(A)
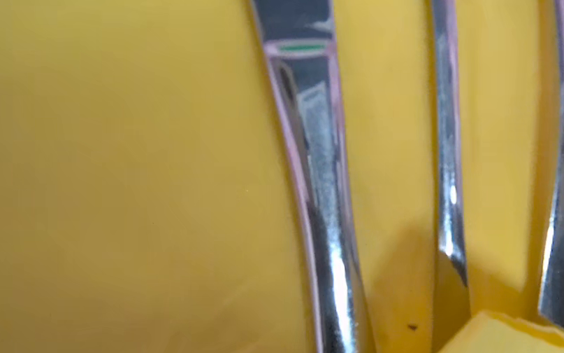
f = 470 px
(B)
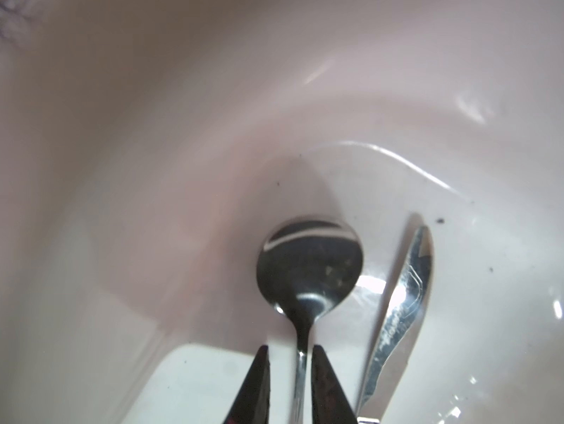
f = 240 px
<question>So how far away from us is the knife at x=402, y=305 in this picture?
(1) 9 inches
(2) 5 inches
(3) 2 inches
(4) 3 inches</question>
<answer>(4) 3 inches</answer>
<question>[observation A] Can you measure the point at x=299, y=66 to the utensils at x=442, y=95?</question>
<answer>1 inch</answer>
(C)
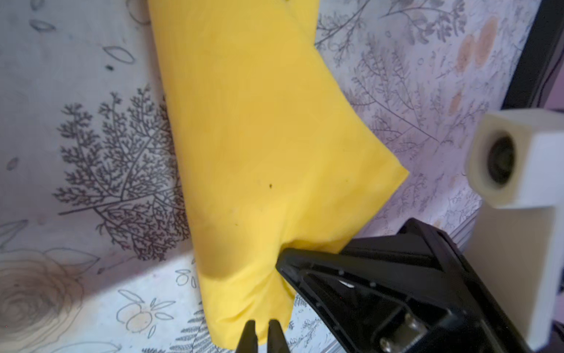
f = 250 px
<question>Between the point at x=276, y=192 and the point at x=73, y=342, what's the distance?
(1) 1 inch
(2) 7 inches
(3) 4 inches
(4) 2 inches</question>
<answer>(3) 4 inches</answer>
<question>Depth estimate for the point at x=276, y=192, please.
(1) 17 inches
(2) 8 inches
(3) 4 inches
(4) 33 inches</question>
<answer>(3) 4 inches</answer>
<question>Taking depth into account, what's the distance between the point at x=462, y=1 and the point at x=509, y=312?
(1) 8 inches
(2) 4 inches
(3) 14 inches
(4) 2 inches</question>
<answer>(1) 8 inches</answer>
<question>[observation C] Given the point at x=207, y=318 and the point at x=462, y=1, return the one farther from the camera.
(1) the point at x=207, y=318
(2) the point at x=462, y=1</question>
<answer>(2) the point at x=462, y=1</answer>
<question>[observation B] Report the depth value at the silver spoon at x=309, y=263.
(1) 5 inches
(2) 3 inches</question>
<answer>(2) 3 inches</answer>
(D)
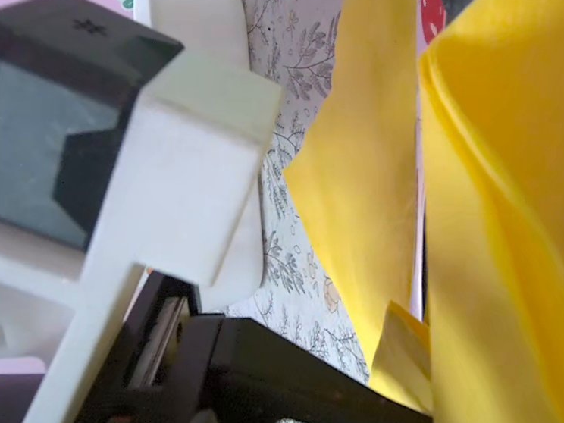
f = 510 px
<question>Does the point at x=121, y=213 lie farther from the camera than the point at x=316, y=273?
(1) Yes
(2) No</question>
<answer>(2) No</answer>
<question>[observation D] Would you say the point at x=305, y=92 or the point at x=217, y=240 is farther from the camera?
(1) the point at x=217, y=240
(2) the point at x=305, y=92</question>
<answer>(2) the point at x=305, y=92</answer>
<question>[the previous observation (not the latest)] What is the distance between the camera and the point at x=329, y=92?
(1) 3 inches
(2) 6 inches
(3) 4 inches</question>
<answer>(3) 4 inches</answer>
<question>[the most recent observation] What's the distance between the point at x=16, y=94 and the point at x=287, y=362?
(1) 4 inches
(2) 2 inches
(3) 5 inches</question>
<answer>(1) 4 inches</answer>
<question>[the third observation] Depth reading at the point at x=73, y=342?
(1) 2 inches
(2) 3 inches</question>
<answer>(2) 3 inches</answer>
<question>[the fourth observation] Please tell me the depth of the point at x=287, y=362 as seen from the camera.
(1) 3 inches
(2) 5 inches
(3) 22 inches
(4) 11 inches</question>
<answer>(2) 5 inches</answer>
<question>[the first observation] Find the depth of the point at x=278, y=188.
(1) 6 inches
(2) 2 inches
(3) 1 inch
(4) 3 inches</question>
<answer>(4) 3 inches</answer>
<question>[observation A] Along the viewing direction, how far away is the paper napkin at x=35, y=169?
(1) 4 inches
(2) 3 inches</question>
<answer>(2) 3 inches</answer>
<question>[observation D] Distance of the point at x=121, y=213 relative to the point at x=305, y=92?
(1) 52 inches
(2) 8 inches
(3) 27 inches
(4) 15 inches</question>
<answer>(2) 8 inches</answer>
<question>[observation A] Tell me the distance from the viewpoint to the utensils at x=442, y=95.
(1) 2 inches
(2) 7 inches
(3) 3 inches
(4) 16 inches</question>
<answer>(3) 3 inches</answer>
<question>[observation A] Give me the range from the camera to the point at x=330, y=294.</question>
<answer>3 inches</answer>
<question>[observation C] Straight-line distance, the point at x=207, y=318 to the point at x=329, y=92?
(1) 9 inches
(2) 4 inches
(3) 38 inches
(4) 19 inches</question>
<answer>(2) 4 inches</answer>
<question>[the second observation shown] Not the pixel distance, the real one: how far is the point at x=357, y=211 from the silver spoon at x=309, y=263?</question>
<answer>1 inch</answer>
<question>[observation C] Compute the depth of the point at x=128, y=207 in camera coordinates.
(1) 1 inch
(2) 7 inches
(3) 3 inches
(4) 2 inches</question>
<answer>(3) 3 inches</answer>
